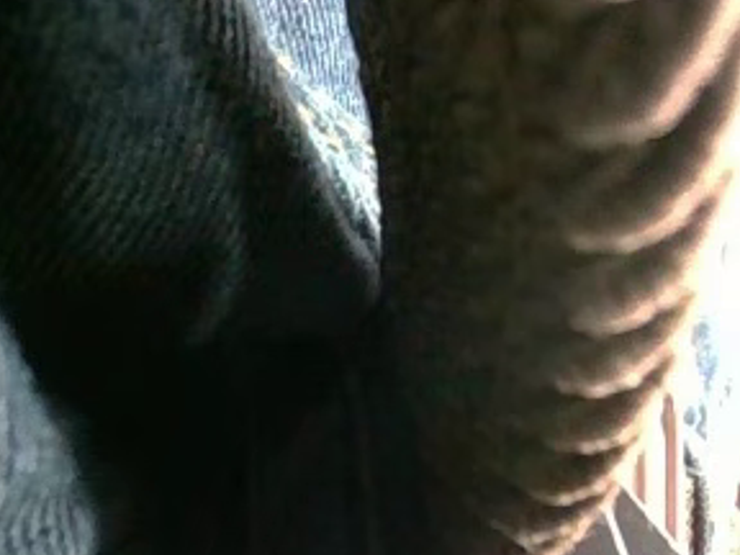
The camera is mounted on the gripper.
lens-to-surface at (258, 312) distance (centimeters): 7.1
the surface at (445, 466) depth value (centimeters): 6.1
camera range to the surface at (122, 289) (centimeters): 6.1
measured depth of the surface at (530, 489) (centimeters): 5.9
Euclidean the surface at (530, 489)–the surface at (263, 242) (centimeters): 2.4
